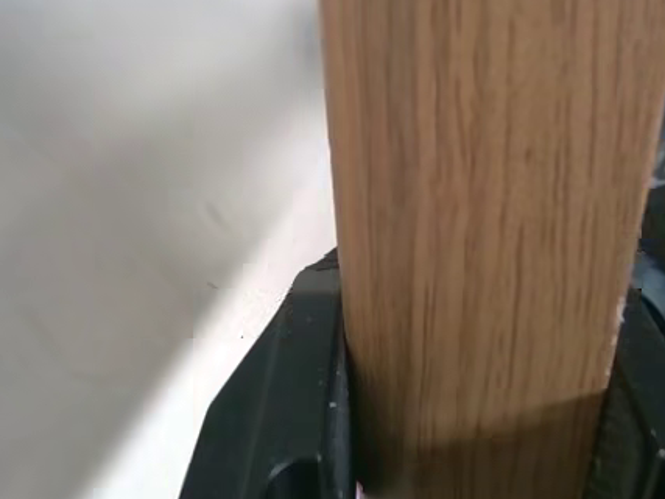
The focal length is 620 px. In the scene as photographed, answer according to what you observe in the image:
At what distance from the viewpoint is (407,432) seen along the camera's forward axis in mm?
68

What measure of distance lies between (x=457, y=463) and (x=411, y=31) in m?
0.05

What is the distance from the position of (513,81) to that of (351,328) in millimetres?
31

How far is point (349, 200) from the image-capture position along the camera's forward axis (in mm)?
61

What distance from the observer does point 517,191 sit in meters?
0.06

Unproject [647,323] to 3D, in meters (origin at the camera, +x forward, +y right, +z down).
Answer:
(0.070, 0.037, 0.009)

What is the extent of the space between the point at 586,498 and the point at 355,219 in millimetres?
44

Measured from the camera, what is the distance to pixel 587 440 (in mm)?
67

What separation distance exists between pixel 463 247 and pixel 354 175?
0.041 feet

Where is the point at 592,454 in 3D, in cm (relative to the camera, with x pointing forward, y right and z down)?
(6.9, 3.0, 2.3)

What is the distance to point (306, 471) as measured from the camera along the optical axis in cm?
5.9

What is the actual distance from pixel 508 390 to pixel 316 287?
0.03m

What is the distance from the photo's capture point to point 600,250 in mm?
58

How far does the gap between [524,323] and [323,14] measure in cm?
3.6

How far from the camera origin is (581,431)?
0.219 ft

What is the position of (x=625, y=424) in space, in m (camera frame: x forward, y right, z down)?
(0.061, 0.030, 0.018)

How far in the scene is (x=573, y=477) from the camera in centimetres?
7.0

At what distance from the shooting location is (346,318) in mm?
68
